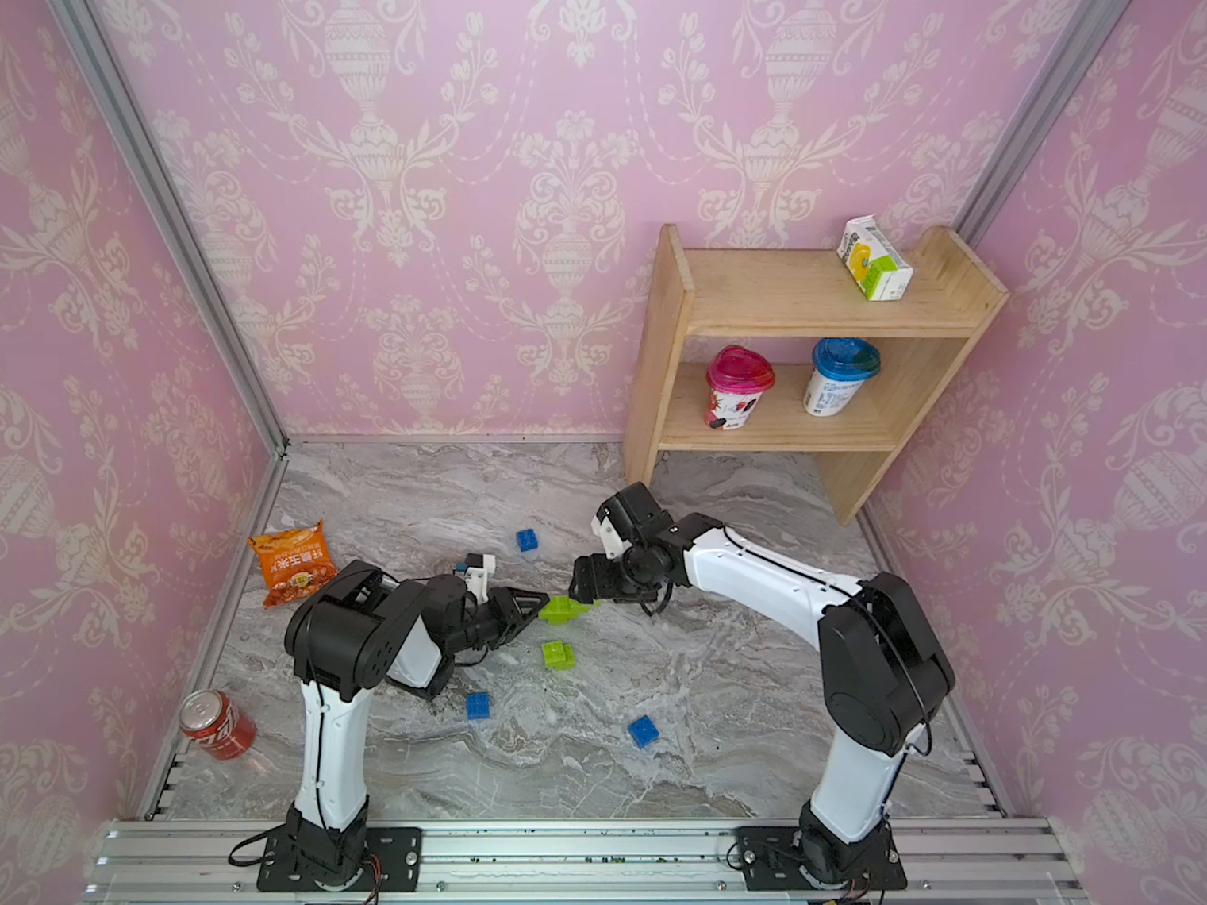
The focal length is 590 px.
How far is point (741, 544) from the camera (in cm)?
62.5
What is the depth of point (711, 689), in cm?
89.9
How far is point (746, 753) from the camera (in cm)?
84.1
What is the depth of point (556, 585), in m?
1.012
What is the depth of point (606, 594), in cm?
81.6
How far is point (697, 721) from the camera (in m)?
0.869
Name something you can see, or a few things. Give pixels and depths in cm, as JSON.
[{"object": "blue 2x2 lego", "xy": [480, 707], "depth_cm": 86.2}, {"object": "blue 2x2 lego", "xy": [643, 732], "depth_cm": 83.8}]
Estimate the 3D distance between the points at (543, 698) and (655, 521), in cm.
33.9
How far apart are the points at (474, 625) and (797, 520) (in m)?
0.643
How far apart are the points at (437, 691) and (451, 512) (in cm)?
39.4
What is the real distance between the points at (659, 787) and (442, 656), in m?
0.351
